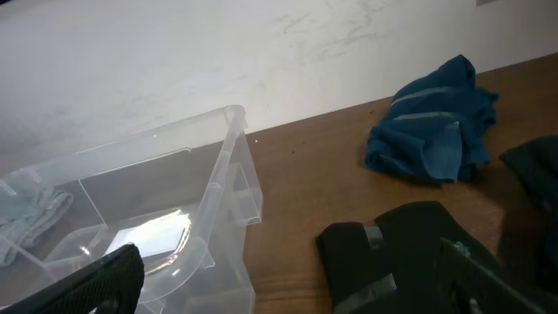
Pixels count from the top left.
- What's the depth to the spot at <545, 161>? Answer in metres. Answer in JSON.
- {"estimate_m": 0.24}
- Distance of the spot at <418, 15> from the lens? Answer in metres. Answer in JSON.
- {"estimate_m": 0.50}
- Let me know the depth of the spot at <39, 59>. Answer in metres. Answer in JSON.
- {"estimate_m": 0.59}
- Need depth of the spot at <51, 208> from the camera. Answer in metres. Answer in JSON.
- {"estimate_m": 0.49}
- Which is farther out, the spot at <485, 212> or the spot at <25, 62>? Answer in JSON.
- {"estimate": "spot at <25, 62>"}
